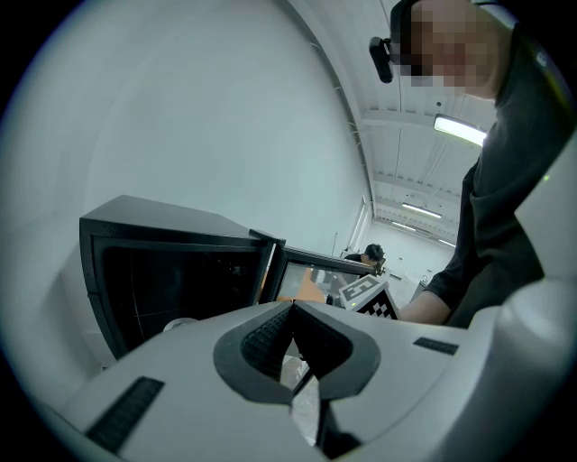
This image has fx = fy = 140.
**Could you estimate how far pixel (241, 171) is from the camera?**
roughly 756 mm

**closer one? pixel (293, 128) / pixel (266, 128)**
pixel (266, 128)

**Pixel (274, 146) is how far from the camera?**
roughly 871 mm

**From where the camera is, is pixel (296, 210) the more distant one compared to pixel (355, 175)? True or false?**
false

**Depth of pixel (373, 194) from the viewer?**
roughly 3659 mm

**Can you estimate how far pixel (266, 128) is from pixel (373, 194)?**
roughly 3967 mm

